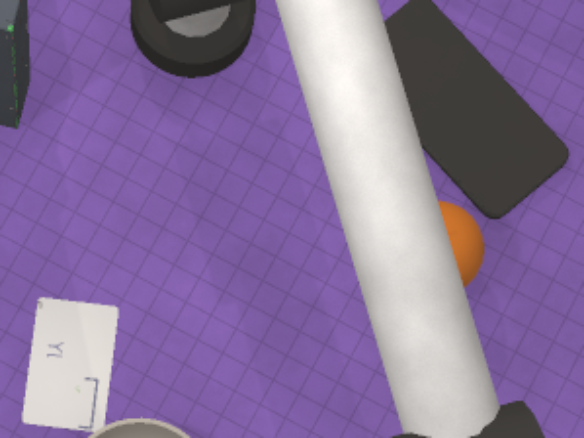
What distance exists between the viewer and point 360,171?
1.18 meters

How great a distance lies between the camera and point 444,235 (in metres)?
1.19

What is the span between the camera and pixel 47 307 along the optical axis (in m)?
1.59

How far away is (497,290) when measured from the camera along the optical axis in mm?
1623

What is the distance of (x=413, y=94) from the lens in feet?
5.41
